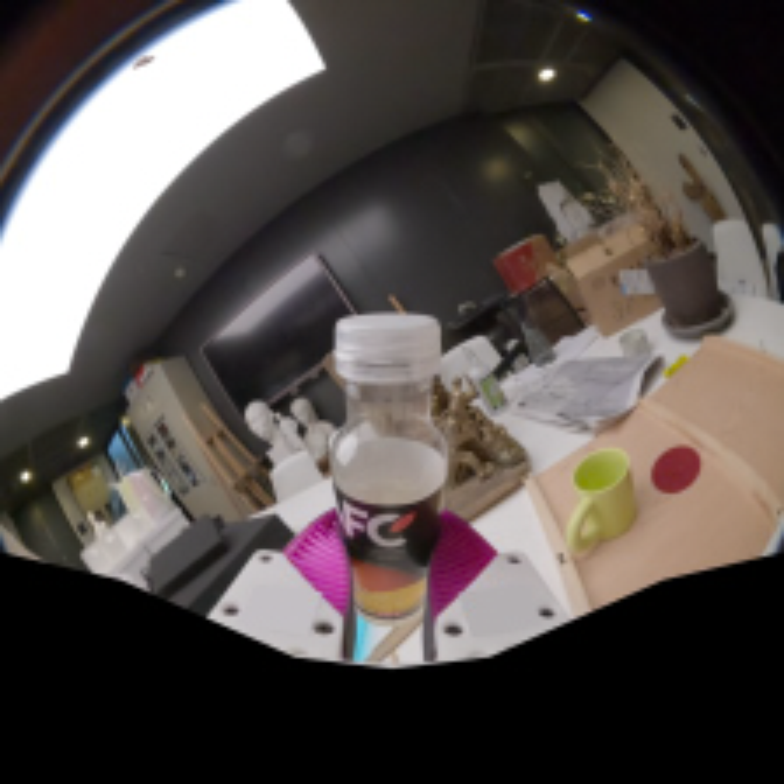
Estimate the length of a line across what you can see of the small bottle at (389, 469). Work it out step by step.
Physical size ≈ 3.8 cm
Opposite edges: (334, 469), (446, 469)
Size in the image = 446 - 334 = 112 px
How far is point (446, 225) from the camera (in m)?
2.293
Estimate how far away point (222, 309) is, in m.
2.619
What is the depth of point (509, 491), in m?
0.511
